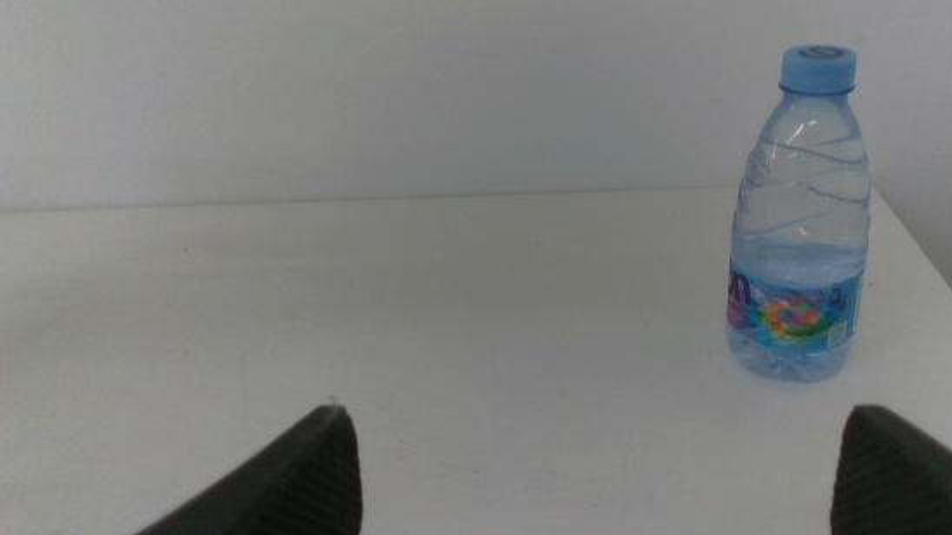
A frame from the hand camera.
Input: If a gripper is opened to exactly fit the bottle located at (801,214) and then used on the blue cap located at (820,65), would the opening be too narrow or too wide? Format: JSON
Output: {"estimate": "too wide"}
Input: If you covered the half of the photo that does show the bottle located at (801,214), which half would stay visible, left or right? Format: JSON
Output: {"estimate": "left"}
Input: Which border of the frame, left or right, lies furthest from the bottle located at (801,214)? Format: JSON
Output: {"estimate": "left"}
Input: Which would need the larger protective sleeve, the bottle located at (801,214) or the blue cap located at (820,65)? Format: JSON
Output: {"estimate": "the bottle"}
